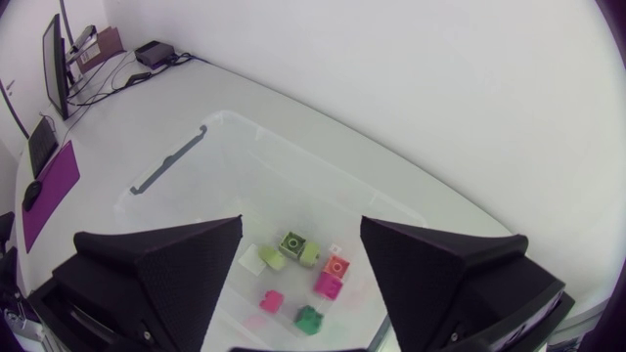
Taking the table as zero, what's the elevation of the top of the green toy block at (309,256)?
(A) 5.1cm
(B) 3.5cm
B
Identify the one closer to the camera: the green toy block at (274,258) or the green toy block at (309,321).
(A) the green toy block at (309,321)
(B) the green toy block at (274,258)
A
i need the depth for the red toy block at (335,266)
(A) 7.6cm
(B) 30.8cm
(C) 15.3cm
B
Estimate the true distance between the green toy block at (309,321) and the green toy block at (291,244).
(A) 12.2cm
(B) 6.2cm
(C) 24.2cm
A
